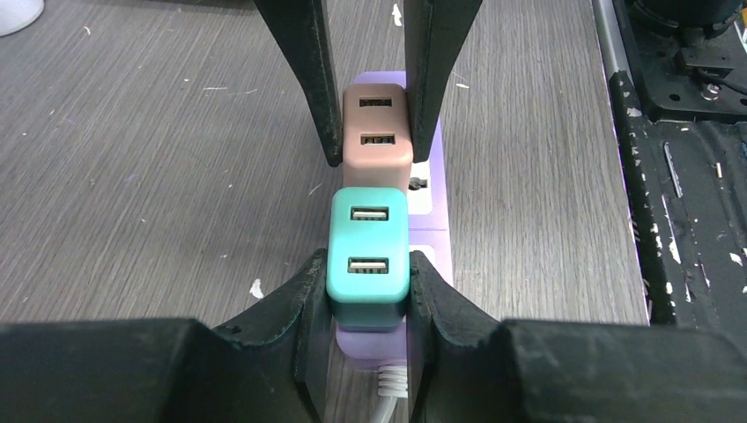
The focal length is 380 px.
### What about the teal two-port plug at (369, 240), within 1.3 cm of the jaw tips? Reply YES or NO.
NO.

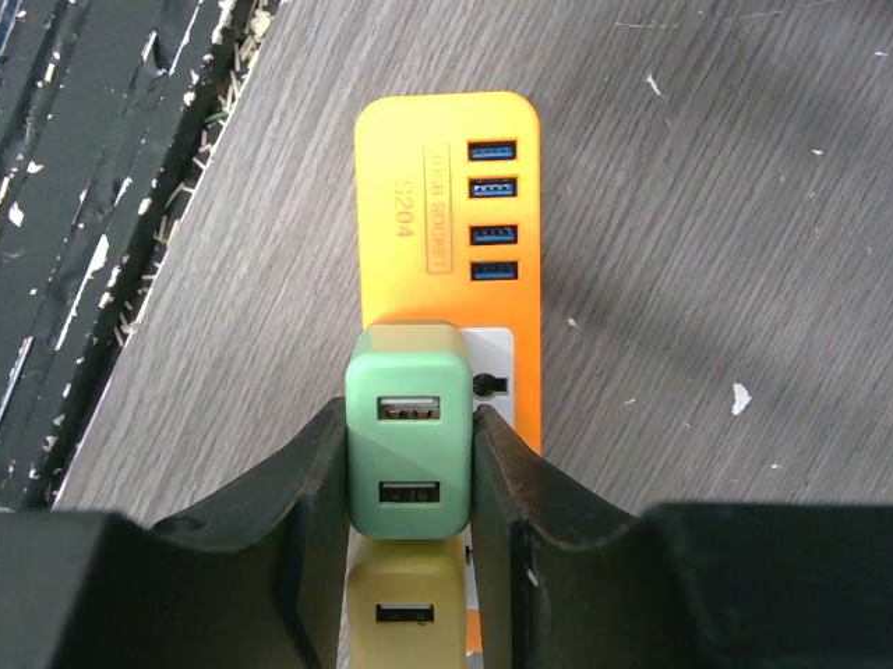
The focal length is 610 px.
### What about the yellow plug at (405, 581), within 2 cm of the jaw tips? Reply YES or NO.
NO.

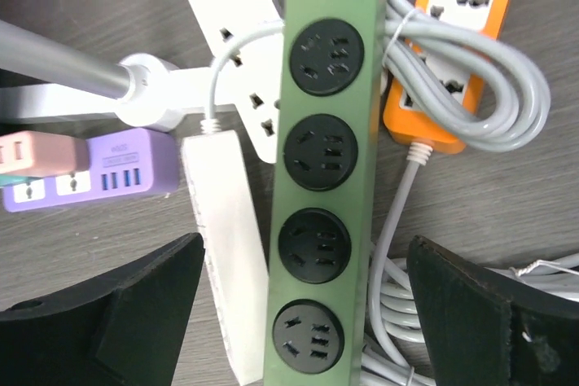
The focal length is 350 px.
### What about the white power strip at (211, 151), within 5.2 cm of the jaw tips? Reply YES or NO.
NO.

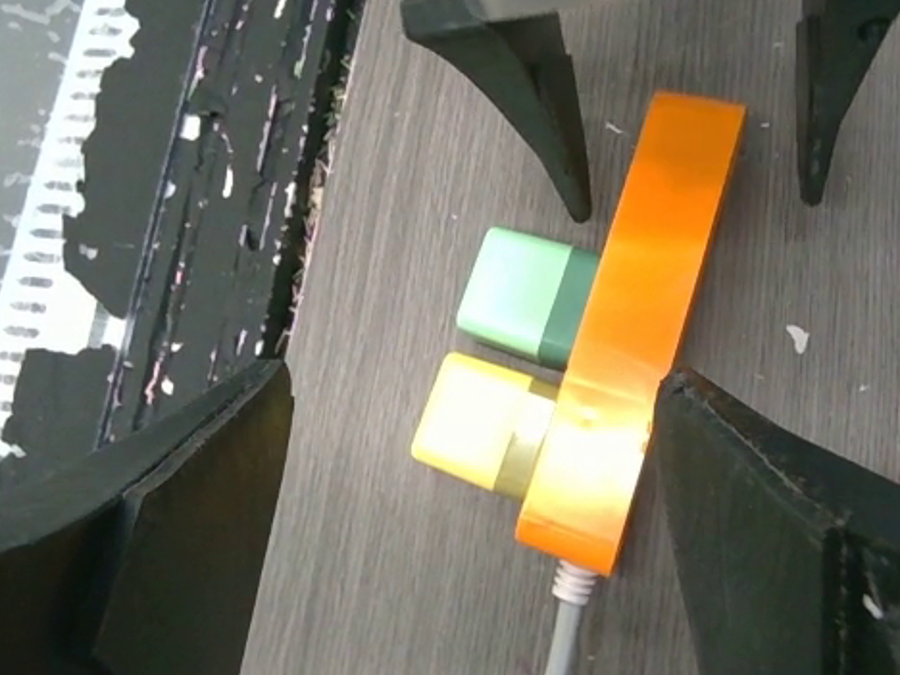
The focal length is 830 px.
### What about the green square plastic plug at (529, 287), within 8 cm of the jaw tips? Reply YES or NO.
NO.

